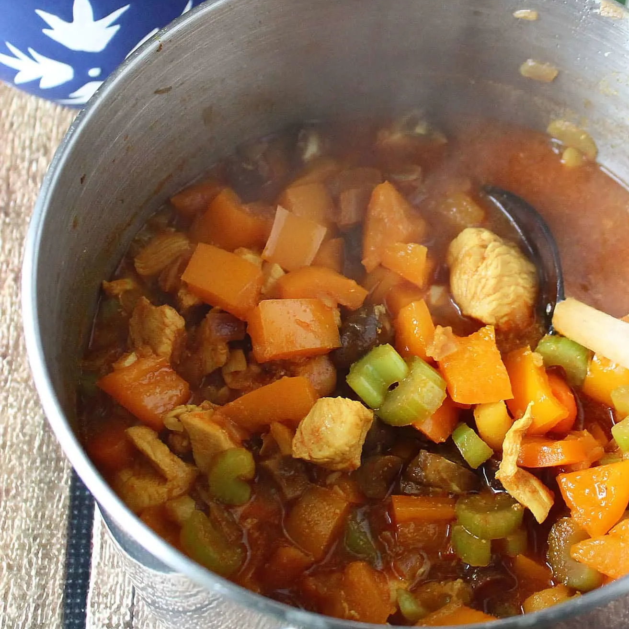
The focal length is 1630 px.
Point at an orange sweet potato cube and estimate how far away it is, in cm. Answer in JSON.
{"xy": [292, 329], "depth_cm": 50.6}
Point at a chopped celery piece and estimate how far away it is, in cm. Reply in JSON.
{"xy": [565, 558], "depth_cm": 47.6}
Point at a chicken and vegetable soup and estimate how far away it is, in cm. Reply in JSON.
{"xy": [401, 377], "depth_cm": 50.0}
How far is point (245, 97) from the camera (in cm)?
54.8
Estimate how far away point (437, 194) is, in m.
0.56
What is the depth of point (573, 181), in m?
0.56
